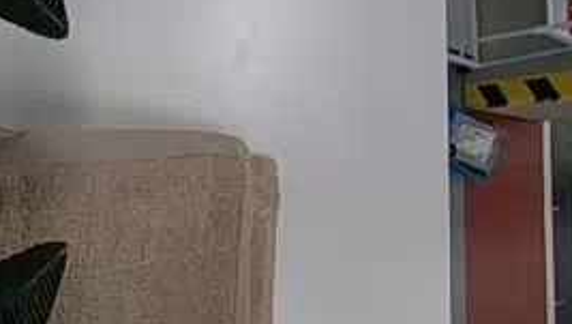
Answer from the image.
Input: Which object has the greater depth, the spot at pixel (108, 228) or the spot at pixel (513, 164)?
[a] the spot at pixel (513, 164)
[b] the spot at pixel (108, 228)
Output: [a]
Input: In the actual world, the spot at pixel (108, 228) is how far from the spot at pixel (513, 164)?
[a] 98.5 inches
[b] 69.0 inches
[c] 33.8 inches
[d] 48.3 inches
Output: [a]
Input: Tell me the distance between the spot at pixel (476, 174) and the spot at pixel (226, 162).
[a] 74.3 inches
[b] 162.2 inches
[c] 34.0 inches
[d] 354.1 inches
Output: [a]
